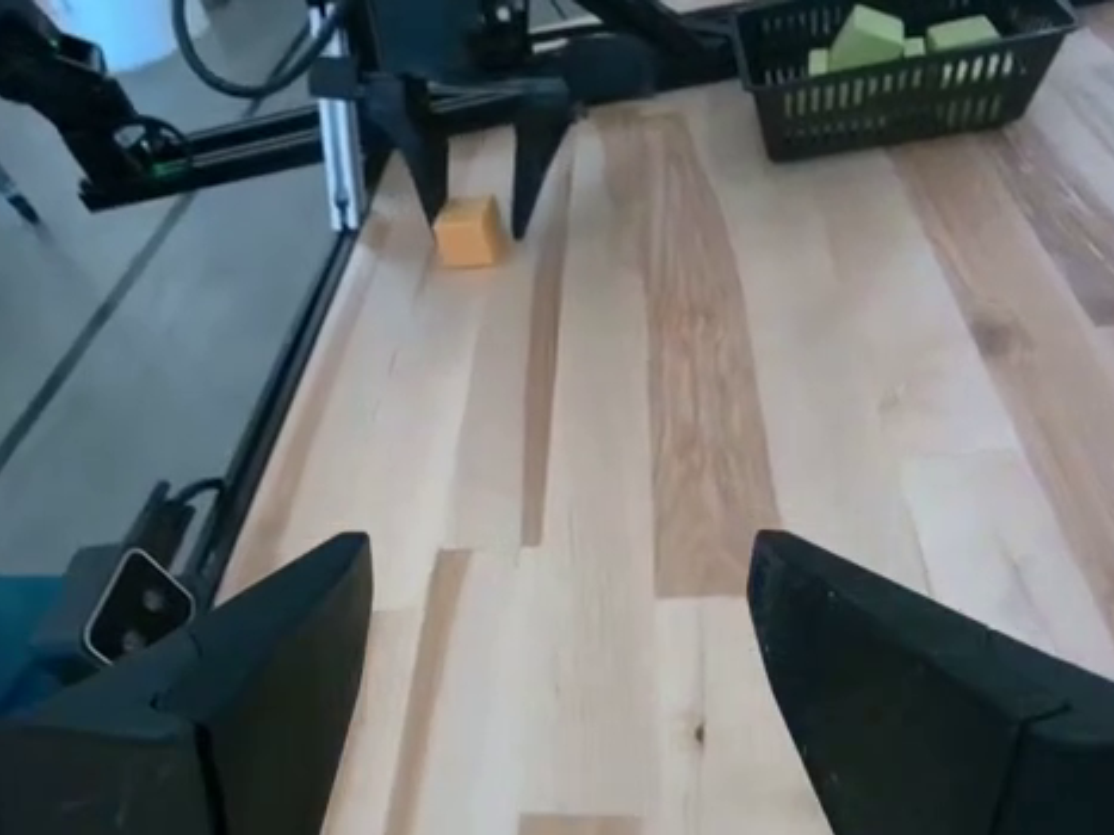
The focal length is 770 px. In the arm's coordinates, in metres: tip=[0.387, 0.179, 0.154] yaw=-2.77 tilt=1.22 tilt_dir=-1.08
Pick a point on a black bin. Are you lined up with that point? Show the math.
Black bin: at (955, 91)
Spot straight below the gripper: below the picture
Gap right in the picture ~ 0.204 m
Gap up in the picture ~ 0.345 m
Picture right, in the arm's axes = (cos(yaw), sin(yaw)) = (cos(-2.77), sin(-2.77)) = (-0.932, -0.363)
Picture up, in the arm's axes = (-sin(yaw), cos(yaw)) = (0.363, -0.932)
Move = gap right * picture right + gap up * picture up = 0.204 * (-0.932, -0.363) + 0.345 * (0.363, -0.932) = (-0.065, -0.396) m
New position = tip + move = (0.387, 0.179) + (-0.065, -0.396) = (0.322, -0.217) m
Length of the move = sqrt((-0.065)**2 + (-0.396)**2) = 0.401 m
Lined up (within 0.02 m)? 0.401 >= 0.02, so no
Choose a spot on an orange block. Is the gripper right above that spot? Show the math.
Orange block: at (468, 225)
Spot straight below the gripper: below the picture
Gap right in the picture ~ -0.057 m
Gap up in the picture ~ 0.329 m
Picture right, in the arm's axes = (cos(yaw), sin(yaw)) = (cos(-2.77), sin(-2.77)) = (-0.932, -0.363)
Picture up, in the arm's axes = (-sin(yaw), cos(yaw)) = (0.363, -0.932)
Move = gap right * picture right + gap up * picture up = -0.057 * (-0.932, -0.363) + 0.329 * (0.363, -0.932) = (0.173, -0.286) m
New position = tip + move = (0.387, 0.179) + (0.173, -0.286) = (0.560, -0.107) m
Length of the move = sqrt(0.173**2 + (-0.286)**2) = 0.334 m
Lined up (within 0.02 m)? 0.334 >= 0.02, so no
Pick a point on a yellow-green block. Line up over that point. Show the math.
Yellow-green block: at (871, 39)
Spot straight below the gripper: below the picture
Gap right in the picture ~ 0.177 m
Gap up in the picture ~ 0.389 m
Picture right, in the arm's axes = (cos(yaw), sin(yaw)) = (cos(-2.77), sin(-2.77)) = (-0.932, -0.363)
Picture up, in the arm's axes = (-sin(yaw), cos(yaw)) = (0.363, -0.932)
Move = gap right * picture right + gap up * picture up = 0.177 * (-0.932, -0.363) + 0.389 * (0.363, -0.932) = (-0.024, -0.427) m
New position = tip + move = (0.387, 0.179) + (-0.024, -0.427) = (0.363, -0.248) m
Length of the move = sqrt((-0.024)**2 + (-0.427)**2) = 0.428 m
Lined up before moving (within 0.02 m)? 0.428 >= 0.02, so no
